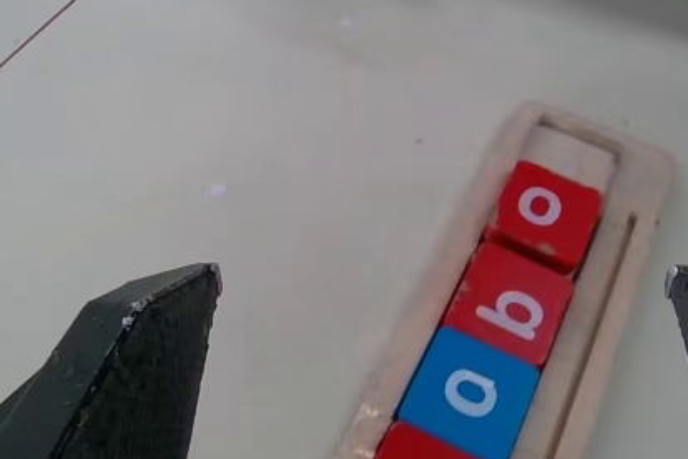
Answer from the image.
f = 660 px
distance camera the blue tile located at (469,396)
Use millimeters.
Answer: I'd say 174 mm.
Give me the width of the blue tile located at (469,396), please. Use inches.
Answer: Close to 1.2 in.
